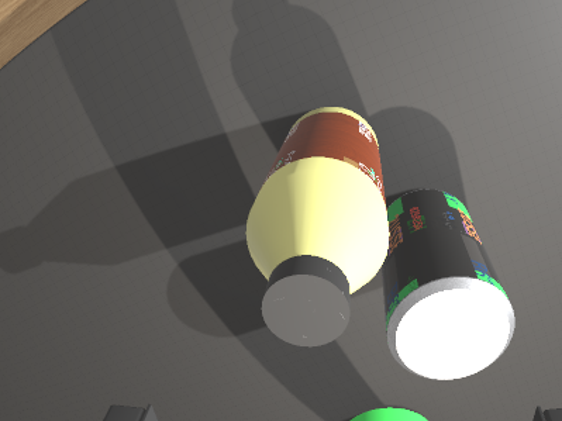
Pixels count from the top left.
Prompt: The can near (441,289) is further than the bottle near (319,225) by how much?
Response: Approximately 1.4 in.

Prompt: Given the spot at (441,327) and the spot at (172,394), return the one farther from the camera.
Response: The spot at (172,394).

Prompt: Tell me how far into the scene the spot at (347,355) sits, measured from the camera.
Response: Approximately 15.5 in.

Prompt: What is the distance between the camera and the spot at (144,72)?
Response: Approximately 12.7 in.

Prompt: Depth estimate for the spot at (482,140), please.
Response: Approximately 12.1 in.

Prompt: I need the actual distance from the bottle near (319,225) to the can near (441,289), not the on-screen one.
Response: Approximately 3.0 in.

